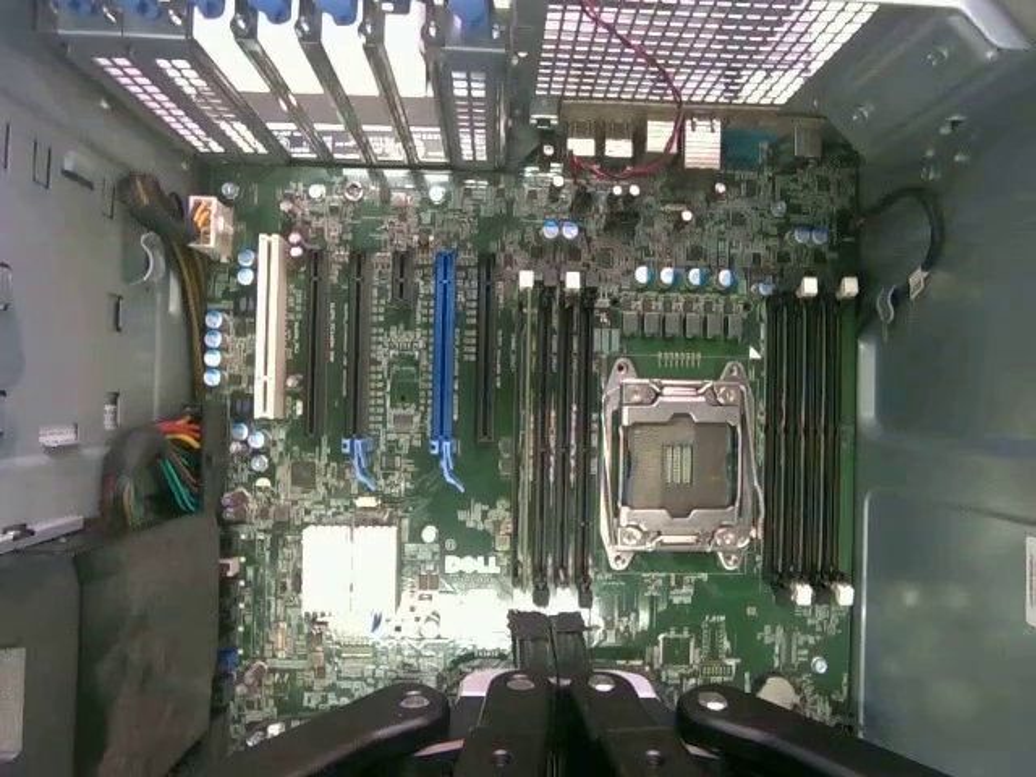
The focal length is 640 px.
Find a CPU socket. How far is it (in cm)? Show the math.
Pixel: (682, 492)
Endpoints: (679, 381), (681, 551)
Size in pixels = sqrt((681 - 679)^2 + (551 - 381)^2) = 170 px
Actual size: about 8.3 cm
Depth = focal length * actual size / size in pixels = 640 * 8.3 / 170 = 31.2 cm
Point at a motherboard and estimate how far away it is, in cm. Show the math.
Pixel: (538, 389)
Endpoints: (230, 446), (852, 430)
Size in pixels = sqrt((852 - 230)^2 + (446 - 430)^2) = 622 px
Actual size: about 30.5 cm
Depth = focal length * actual size / size in pixels = 640 * 30.5 / 622 = 31.4 cm
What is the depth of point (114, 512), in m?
0.237
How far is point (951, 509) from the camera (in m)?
0.256
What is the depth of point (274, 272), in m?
0.297
